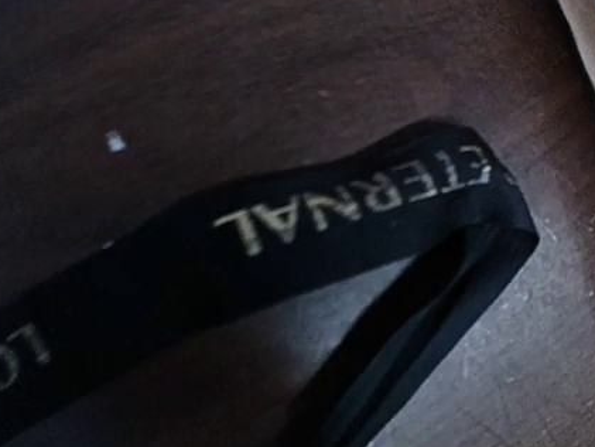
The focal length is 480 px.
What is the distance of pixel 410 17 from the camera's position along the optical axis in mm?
105

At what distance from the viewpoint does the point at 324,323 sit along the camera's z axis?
10.6cm

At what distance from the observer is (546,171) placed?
0.12 meters

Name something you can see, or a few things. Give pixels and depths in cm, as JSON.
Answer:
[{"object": "ribbon", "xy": [287, 225], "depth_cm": 9.2}]

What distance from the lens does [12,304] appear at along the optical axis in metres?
0.09

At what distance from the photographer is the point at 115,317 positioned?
9.4 cm

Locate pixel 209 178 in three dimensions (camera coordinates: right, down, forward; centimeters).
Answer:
(-1.8, -0.9, 9.8)

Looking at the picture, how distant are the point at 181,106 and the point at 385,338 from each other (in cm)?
6.9

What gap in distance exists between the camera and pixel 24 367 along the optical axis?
0.288 ft

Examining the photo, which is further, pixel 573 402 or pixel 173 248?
pixel 573 402

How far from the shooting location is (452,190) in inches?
3.83

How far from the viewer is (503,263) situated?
10.8 cm

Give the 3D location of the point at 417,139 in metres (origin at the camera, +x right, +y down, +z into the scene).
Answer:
(0.027, -0.019, 0.106)

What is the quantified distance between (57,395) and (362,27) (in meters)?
0.11

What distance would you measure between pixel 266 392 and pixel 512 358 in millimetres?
69

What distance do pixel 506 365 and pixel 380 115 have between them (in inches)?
2.98
